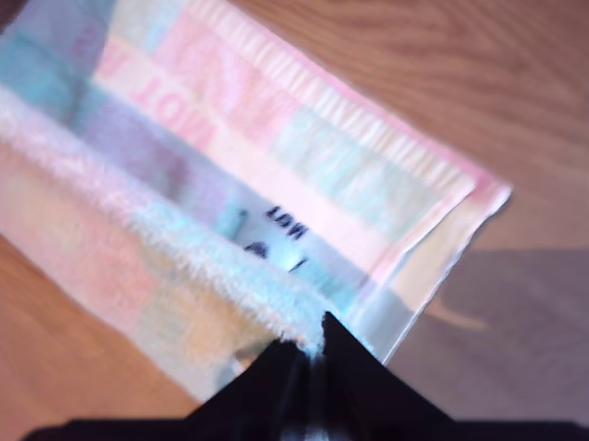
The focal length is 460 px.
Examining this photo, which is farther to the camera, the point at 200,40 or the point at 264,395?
the point at 200,40

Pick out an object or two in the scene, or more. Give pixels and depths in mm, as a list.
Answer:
- towel (179, 186): 211 mm

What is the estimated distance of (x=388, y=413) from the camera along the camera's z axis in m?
0.078

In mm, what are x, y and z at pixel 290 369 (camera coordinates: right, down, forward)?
(-1, 31, 94)

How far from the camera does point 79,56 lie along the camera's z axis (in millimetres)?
230

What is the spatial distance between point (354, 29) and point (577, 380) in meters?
0.176

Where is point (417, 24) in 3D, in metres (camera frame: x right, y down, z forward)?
(0.056, -0.089, 0.212)

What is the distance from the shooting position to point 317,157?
20.7 cm

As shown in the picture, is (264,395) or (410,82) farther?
(410,82)

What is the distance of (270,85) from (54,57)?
10.8 cm

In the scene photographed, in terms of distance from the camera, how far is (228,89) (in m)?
0.217

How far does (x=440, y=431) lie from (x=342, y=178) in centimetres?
15.5

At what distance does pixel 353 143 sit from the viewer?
206 mm

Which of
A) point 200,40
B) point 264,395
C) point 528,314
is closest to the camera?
point 264,395

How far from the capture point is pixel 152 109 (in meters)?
0.219

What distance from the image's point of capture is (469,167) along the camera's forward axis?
0.197m

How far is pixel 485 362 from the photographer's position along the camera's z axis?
18.3cm

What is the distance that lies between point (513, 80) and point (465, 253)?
0.079 metres
